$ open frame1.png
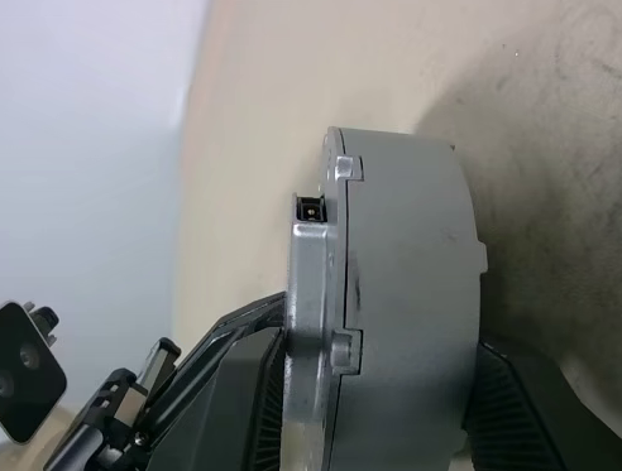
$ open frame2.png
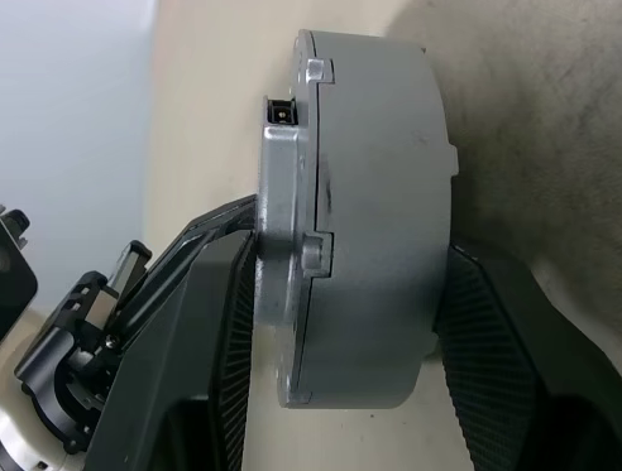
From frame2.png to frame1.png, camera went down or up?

Up.

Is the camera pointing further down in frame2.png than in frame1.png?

Yes.

